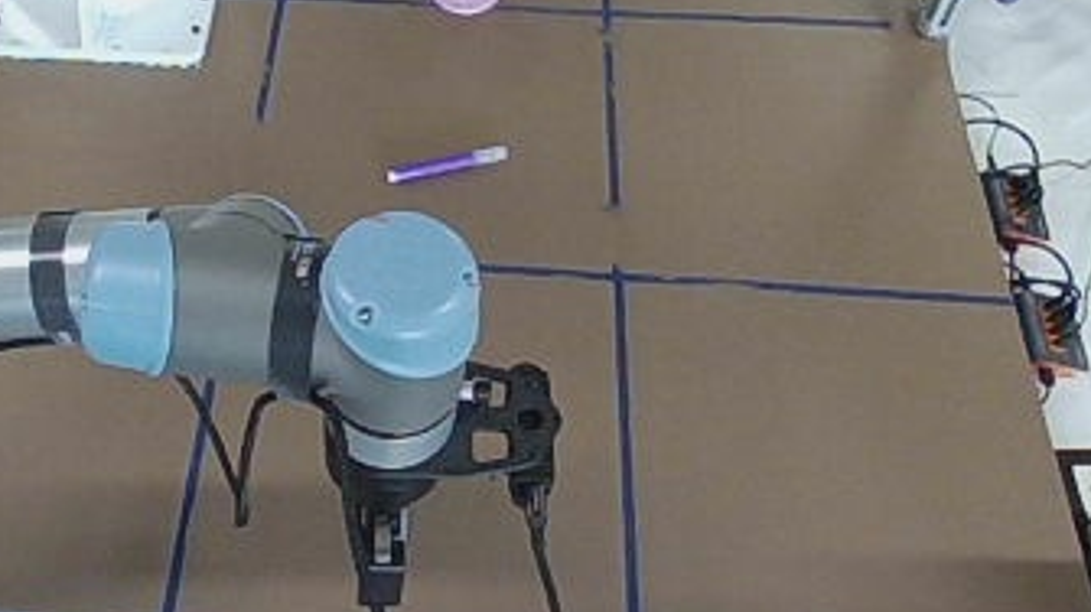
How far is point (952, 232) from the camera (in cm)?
127.3
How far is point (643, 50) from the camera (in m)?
1.437
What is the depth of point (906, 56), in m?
1.424
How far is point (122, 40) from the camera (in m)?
1.417
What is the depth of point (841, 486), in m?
1.104
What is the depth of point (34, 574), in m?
1.055
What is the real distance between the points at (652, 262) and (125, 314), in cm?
78.6
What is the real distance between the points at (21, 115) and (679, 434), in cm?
80.3
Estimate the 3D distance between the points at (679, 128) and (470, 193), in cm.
25.7
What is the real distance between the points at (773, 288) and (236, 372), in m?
0.796
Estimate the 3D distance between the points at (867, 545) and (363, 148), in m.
0.658
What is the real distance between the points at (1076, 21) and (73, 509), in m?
1.432
